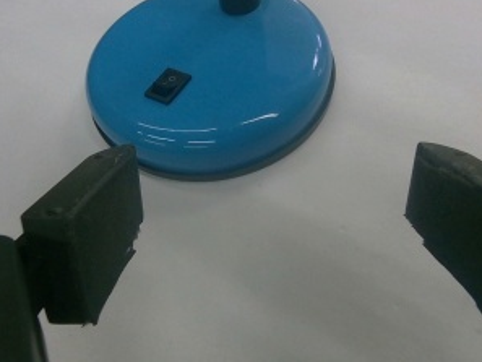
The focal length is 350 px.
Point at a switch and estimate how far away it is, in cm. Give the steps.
Pixel: (169, 86)
Edges: (155, 100), (180, 71)
Size in pixels = sqrt((180 - 155)**2 + (100 - 71)**2) = 38 px
True size ~ 2.0 cm
Depth = focal length * true size / size in pixels = 350 * 2.0 / 38 = 18.4 cm
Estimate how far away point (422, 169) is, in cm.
9.2
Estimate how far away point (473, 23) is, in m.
0.22
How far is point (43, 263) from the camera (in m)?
0.07
